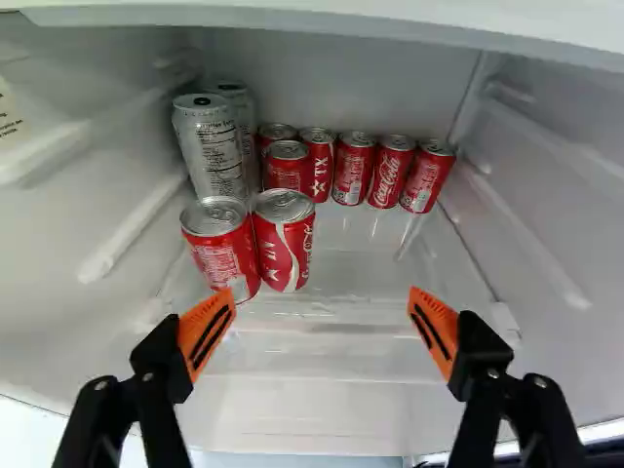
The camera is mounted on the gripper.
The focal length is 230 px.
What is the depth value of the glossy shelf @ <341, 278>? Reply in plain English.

From the lens, the glossy shelf @ <341, 278> is about 0.470 meters away.

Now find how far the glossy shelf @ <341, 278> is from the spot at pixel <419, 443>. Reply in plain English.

The estimated distance from the glossy shelf @ <341, 278> to the spot at pixel <419, 443> is 0.337 meters.

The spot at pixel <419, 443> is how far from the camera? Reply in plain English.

The depth at the spot at pixel <419, 443> is 0.428 meters.

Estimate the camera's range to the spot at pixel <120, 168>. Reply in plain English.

The depth at the spot at pixel <120, 168> is 0.195 meters.

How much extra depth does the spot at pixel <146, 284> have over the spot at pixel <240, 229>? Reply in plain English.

The extra depth of the spot at pixel <146, 284> over the spot at pixel <240, 229> is 0.033 meters.

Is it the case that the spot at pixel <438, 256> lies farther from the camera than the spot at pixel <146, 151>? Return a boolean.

true

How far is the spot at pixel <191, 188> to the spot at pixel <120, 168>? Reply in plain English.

As the crow flies, the spot at pixel <191, 188> to the spot at pixel <120, 168> is 0.103 meters.

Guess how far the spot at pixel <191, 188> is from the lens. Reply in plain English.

The camera sees the spot at pixel <191, 188> at a depth of 0.298 meters.

